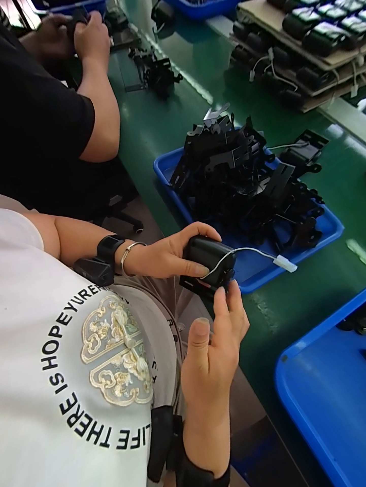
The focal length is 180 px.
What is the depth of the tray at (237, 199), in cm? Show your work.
Edge pixels: (209, 108), (304, 258)
Real size ≈ 32.1 cm
Size in pixels = √((304 - 209)² + (258 - 108)²) = 178 px
Distance = focal length × real size / size in pixels = 180 × 32.1 / 178 = 32.5 cm
